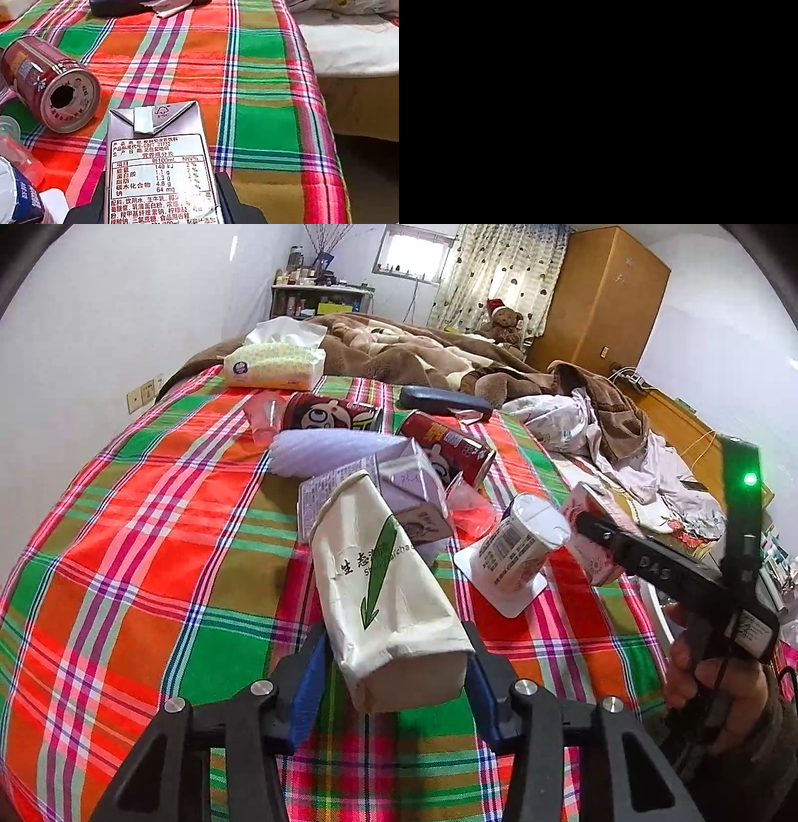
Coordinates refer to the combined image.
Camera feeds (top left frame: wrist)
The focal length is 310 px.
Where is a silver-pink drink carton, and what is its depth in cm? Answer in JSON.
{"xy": [161, 174], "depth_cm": 9.6}
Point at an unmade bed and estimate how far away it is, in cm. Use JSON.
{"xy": [394, 14], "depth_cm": 52.4}
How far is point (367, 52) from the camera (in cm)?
43.8
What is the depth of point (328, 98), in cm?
47.1
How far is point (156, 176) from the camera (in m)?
0.10
